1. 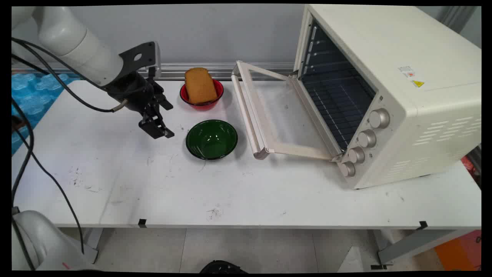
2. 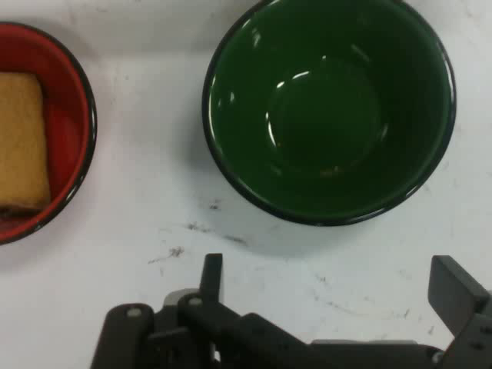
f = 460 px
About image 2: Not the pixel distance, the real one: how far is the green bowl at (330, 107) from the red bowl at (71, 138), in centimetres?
about 20.2 centimeters
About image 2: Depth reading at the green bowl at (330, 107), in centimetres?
about 34.8 centimeters
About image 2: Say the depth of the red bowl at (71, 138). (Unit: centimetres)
about 36.6 centimeters
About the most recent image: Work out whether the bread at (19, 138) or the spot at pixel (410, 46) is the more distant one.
the bread at (19, 138)
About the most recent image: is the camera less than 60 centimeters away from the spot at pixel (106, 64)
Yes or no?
yes
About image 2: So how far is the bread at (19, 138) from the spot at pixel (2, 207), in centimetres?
about 5.4 centimeters
